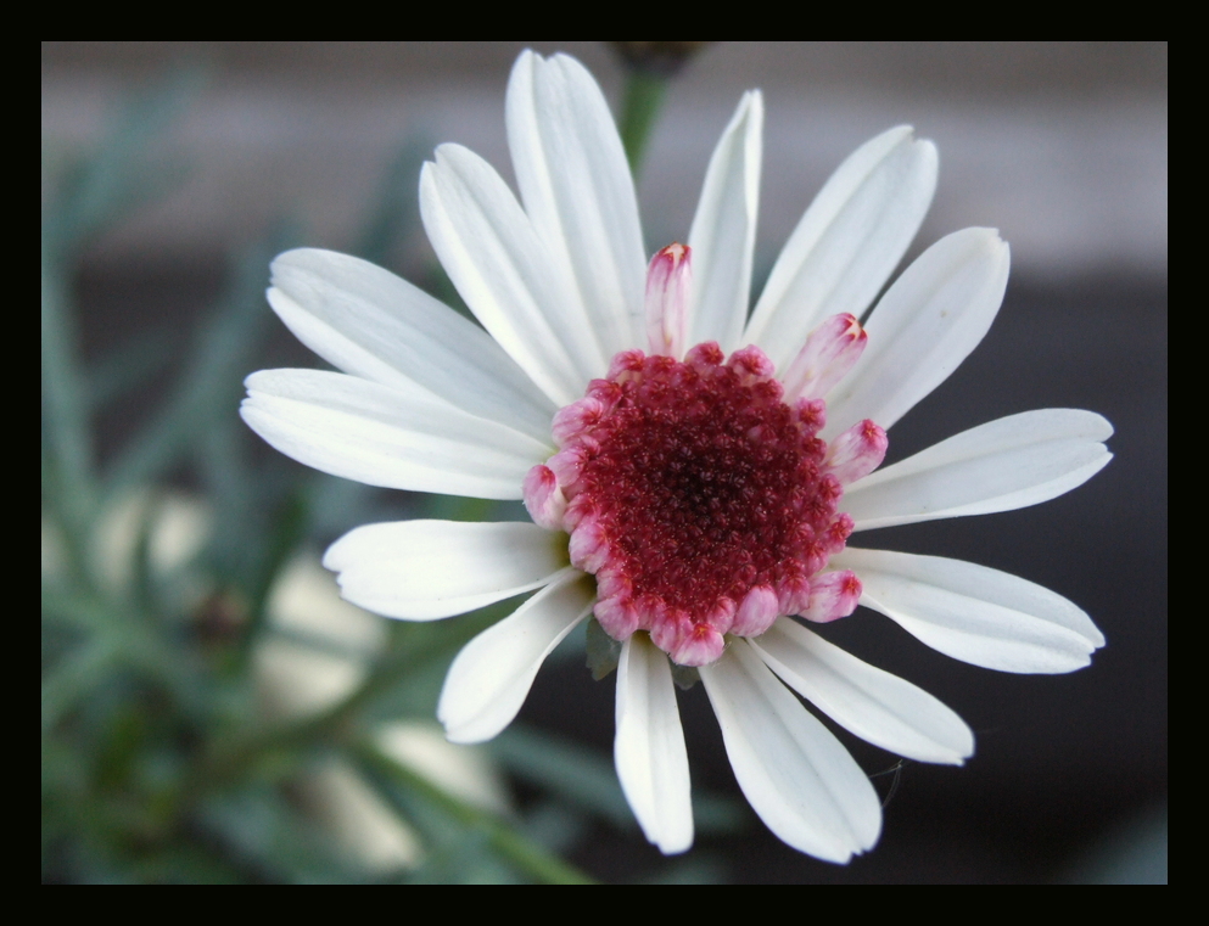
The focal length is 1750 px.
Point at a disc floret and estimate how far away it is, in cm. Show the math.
Position in the image: (704, 490)
Endpoints: (594, 611), (861, 344)
Span in pixels = sqrt((861 - 594)**2 + (611 - 344)**2) = 378 px
Actual span ~ 2.0 cm
Depth = focal length * actual span / span in pixels = 1750 * 2.0 / 378 = 9.3 cm
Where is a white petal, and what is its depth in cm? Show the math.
Position in the image: (580, 190)
Endpoints: (531, 51), (628, 346)
Span in pixels = sqrt((628 - 531)**2 + (346 - 51)**2) = 311 px
Actual span ~ 1.6 cm
Depth = focal length * actual span / span in pixels = 1750 * 1.6 / 311 = 9.0 cm
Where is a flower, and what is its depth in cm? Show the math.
Position in the image: (681, 448)
Endpoints: (285, 253), (1076, 667)
Span in pixels = sqrt((1076 - 285)**2 + (667 - 253)**2) = 893 px
Actual span ~ 4.5 cm
Depth = focal length * actual span / span in pixels = 1750 * 4.5 / 893 = 8.8 cm
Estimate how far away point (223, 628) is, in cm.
12.7
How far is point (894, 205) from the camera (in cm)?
8.9
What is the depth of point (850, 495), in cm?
9.1
